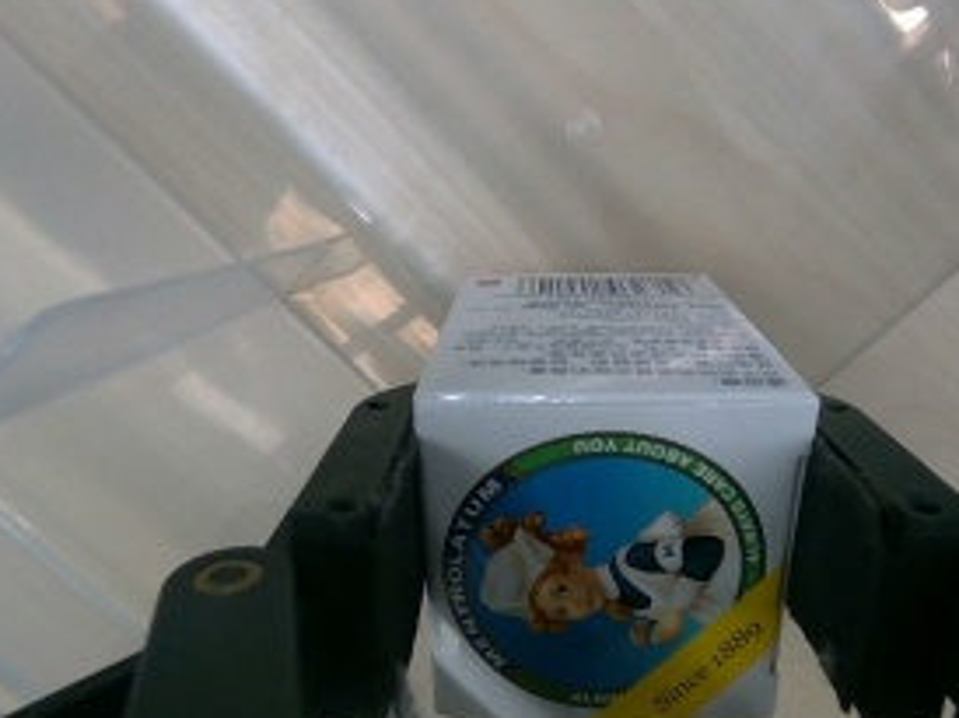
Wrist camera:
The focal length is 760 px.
For the round sticker, the width is 33 mm.
The distance between the lens and the round sticker is 79 mm.
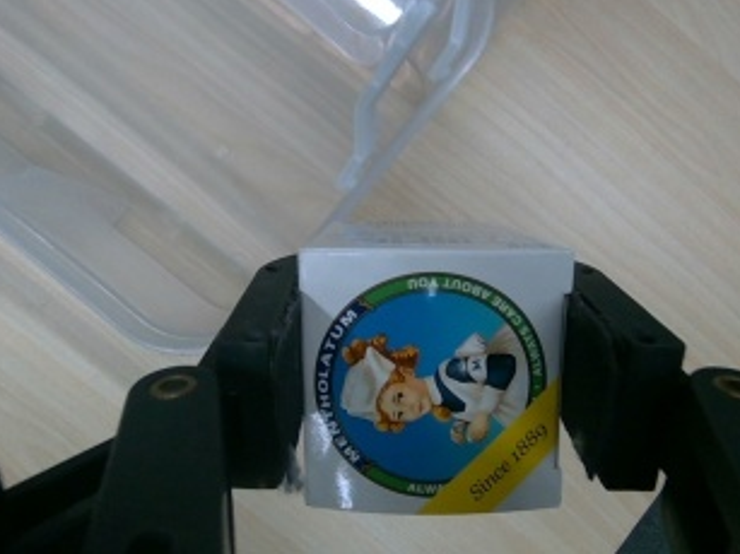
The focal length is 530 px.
The distance between the lens and the small Mentholatum box is 80 mm.
